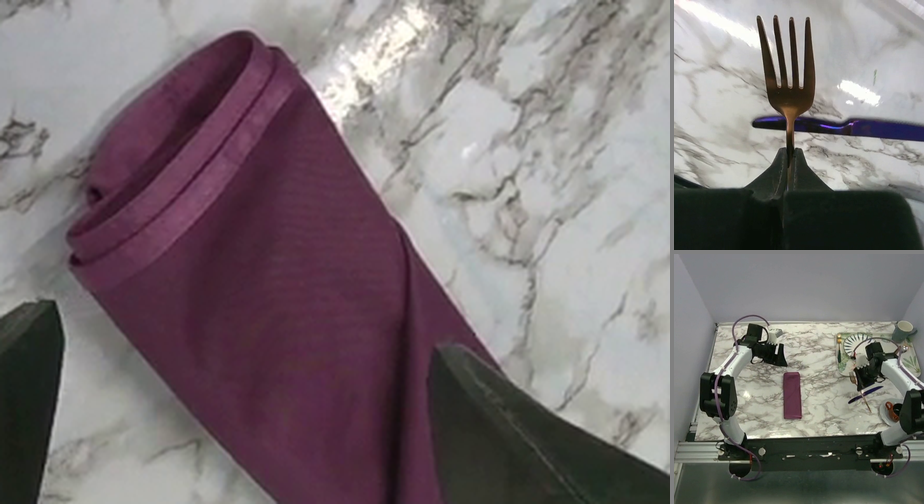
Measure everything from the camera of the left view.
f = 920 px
Q: Let me know the depth of the case seen at (270,289). I need it in cm.
A: I'd estimate 26.3 centimeters.
Q: Under 10 centimeters from the camera, the spot at (17,183)? Return a boolean.
A: false
Q: Report the depth value at the spot at (657,411). I need it in cm.
A: Around 38.3 centimeters.
Q: Where along the depth axis is the spot at (319,320), counting from the camera? I need it in cm.
A: Its depth is about 27.6 centimeters.
Q: I'm trying to tell which is farther from the camera, the spot at (542,350) or the spot at (410,254).
A: It would be the spot at (542,350).
Q: What's the distance between the case seen at (270,289) and the spot at (17,183)? I need it in cm.
A: The distance is about 7.6 centimeters.
Q: Please determine how far apart the spot at (410,254) and the spot at (657,411) are. I need it in cm.
A: I get 15.7 centimeters.
Q: The spot at (645,224) from the spot at (542,350), distance? I need it in cm.
A: ~6.7 centimeters
